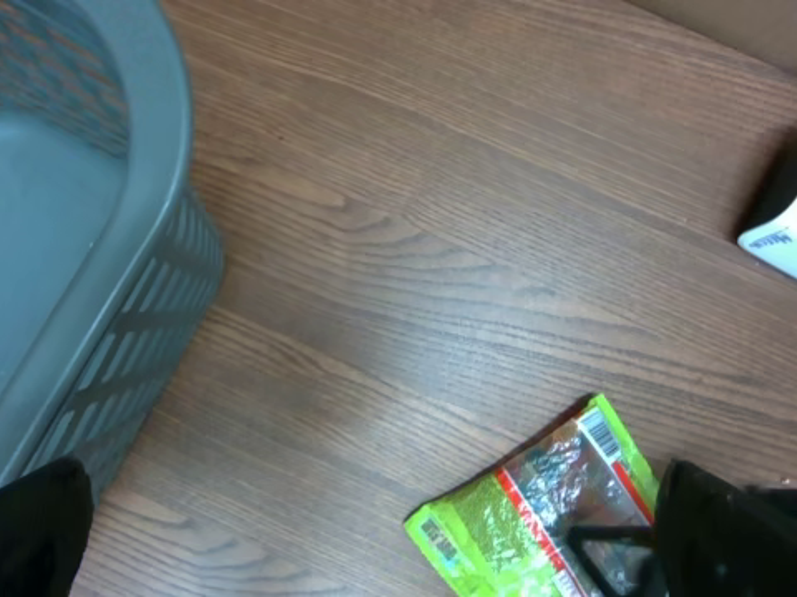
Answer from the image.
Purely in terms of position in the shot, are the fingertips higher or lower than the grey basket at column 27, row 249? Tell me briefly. In the shot, the fingertips appear lower than the grey basket at column 27, row 249.
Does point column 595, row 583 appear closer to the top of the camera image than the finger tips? No.
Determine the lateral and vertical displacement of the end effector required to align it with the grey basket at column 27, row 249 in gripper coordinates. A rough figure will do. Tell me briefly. Move the gripper 28 centimetres left and 8 centimetres down.
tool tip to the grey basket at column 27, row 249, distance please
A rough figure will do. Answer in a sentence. From the fingertips, the distance to the grey basket comes to 44 centimetres.
